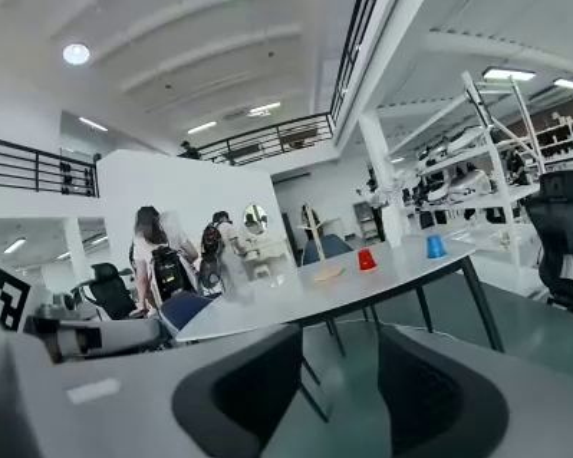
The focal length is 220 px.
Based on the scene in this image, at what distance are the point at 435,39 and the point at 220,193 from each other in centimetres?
410.4

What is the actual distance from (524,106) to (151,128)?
9.541 meters

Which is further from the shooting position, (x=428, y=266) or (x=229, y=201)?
(x=229, y=201)

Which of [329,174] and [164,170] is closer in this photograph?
[164,170]

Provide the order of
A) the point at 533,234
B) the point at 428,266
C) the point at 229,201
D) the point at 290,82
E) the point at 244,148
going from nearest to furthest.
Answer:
the point at 428,266 < the point at 533,234 < the point at 229,201 < the point at 244,148 < the point at 290,82

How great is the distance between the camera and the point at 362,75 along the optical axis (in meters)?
2.400

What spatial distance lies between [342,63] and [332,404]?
4906 millimetres

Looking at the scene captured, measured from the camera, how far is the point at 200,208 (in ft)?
13.806

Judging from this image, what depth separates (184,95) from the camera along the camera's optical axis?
6.538m

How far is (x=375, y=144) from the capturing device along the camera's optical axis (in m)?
2.974

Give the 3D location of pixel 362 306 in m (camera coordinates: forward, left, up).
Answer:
(0.623, -0.228, -0.244)

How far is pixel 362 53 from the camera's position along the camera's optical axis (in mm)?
2045

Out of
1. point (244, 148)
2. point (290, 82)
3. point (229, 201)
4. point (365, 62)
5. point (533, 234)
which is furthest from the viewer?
point (290, 82)

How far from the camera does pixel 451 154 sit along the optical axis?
150.2 cm

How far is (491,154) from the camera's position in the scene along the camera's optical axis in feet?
3.317

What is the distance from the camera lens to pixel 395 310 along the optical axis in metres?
1.667

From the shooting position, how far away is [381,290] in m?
0.588

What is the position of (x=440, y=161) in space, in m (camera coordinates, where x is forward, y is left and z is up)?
(1.743, -1.502, 0.682)

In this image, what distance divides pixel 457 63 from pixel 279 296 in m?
3.786

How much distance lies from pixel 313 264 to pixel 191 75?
733.8 cm

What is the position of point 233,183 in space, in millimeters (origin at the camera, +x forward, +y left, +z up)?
(4191, 1036, 872)

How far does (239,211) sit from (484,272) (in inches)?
155.33

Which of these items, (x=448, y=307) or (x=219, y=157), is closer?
(x=448, y=307)
